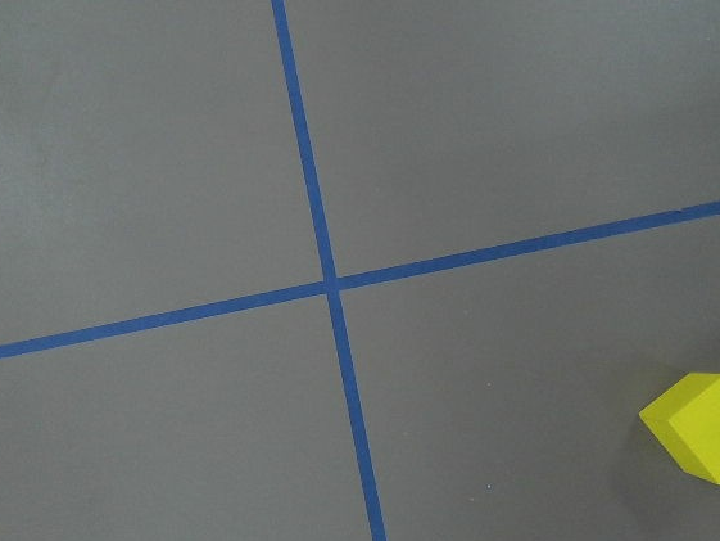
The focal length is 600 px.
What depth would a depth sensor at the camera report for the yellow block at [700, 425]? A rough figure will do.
The yellow block at [700, 425] sits about 381 millimetres away.

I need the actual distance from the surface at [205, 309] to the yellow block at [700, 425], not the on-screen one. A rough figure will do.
approx 350 millimetres

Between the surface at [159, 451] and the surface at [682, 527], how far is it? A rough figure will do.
~381 millimetres

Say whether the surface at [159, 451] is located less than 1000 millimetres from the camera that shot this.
Yes.

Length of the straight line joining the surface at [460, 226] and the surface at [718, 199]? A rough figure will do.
That's roughly 193 millimetres.

